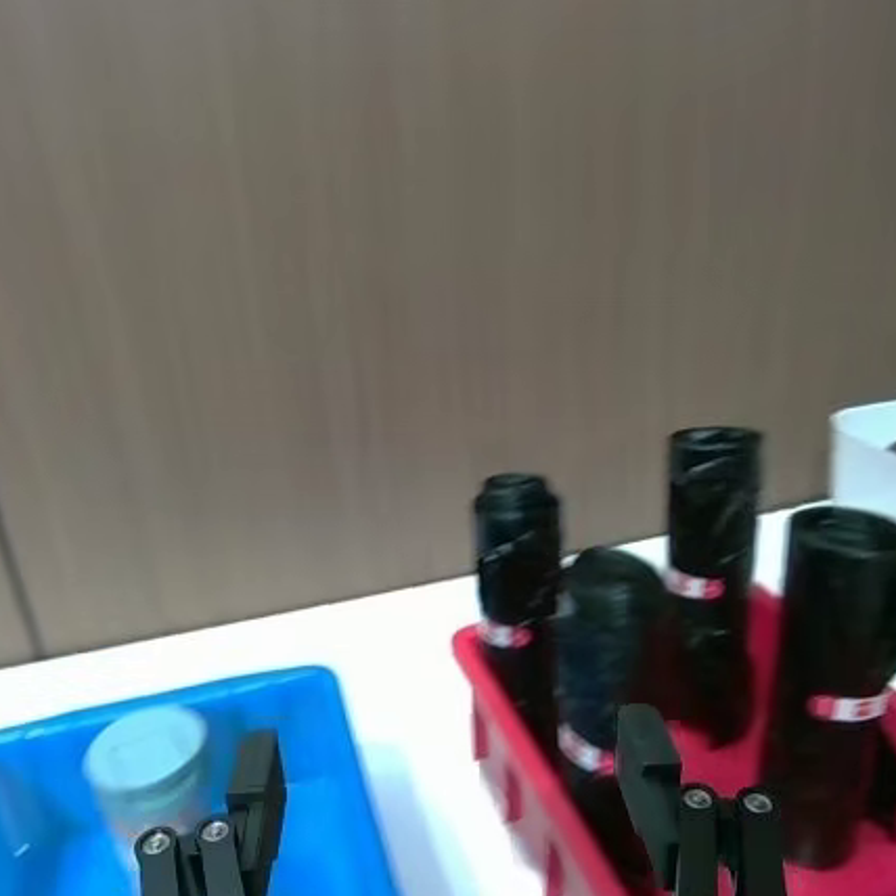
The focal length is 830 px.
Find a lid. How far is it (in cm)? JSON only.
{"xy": [145, 752], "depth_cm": 34.2}
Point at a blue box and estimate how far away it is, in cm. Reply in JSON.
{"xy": [19, 871], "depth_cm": 38.4}
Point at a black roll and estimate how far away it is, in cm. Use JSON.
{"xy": [857, 580], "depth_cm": 30.6}
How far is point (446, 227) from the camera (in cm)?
52.4
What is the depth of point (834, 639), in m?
0.318
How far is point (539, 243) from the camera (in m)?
0.544
